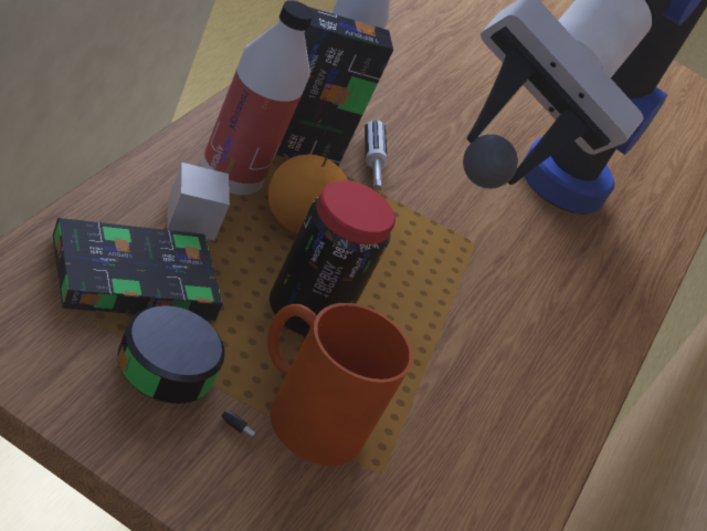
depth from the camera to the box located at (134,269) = 1.087 meters
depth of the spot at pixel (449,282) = 1.287 meters
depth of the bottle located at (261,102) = 1.188 meters
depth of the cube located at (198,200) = 1.158 meters
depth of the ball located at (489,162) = 0.962 meters
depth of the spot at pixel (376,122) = 1.414 meters
